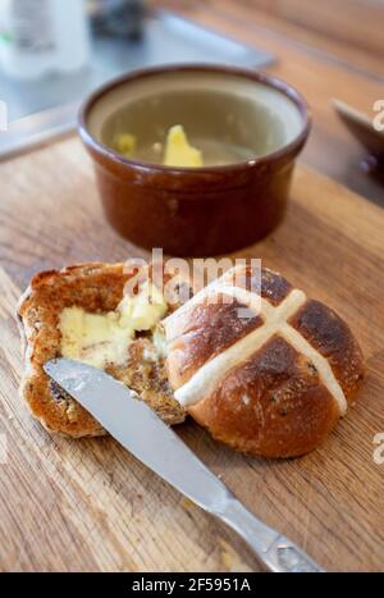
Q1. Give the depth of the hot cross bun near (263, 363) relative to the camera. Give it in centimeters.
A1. Roughly 38 cm from the viewpoint.

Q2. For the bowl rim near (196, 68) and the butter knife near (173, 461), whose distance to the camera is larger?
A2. The bowl rim lies farther out.

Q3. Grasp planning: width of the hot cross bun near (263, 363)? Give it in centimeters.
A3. Roughly 8 cm.

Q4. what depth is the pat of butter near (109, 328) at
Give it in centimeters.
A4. 42 cm or so.

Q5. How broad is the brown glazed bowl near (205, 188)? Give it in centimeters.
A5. About 10 cm across.

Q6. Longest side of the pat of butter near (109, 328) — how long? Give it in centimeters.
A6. I'd guess 5 cm.

